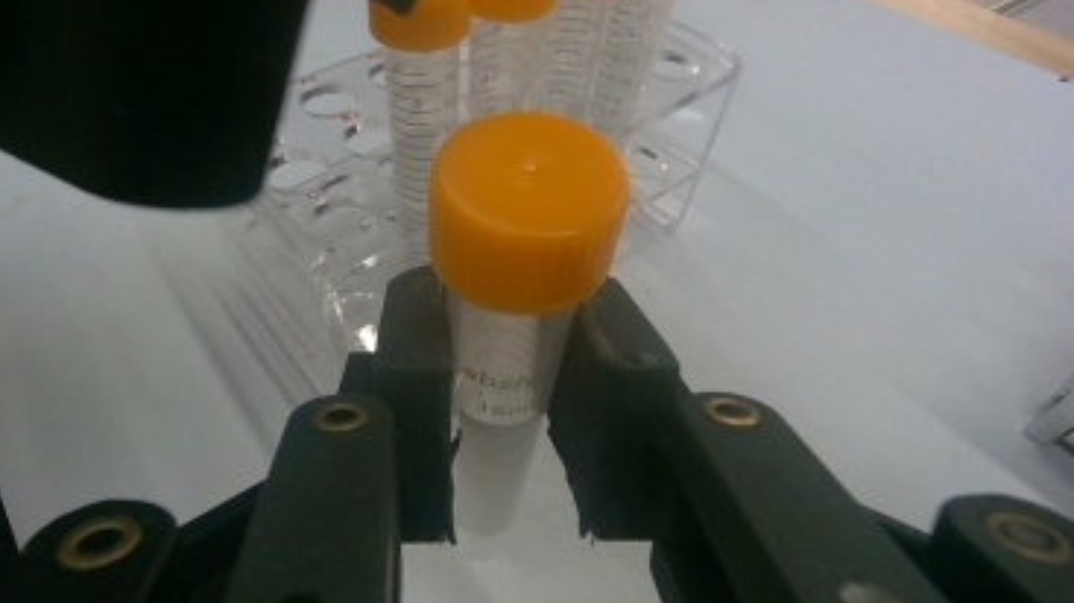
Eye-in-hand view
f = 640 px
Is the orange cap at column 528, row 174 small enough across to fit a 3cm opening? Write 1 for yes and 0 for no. 1
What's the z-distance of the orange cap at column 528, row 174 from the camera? around 2.3in
